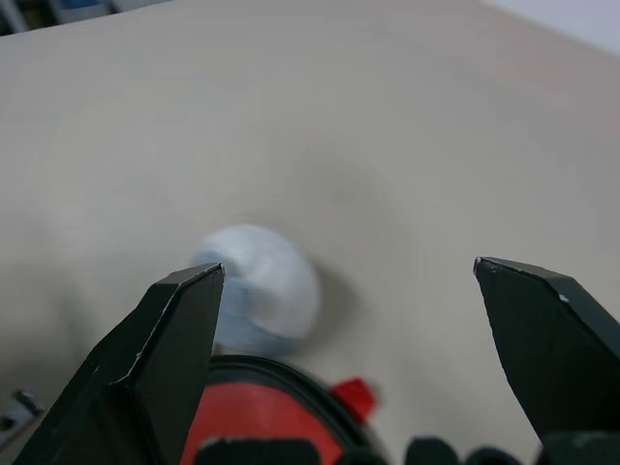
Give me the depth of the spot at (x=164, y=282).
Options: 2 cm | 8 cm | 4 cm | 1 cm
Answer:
8 cm
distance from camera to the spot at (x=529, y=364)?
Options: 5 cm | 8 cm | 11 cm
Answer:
8 cm
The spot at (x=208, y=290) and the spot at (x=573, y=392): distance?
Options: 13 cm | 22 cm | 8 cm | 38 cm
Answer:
8 cm
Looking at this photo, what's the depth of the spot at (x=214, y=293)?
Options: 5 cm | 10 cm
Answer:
10 cm
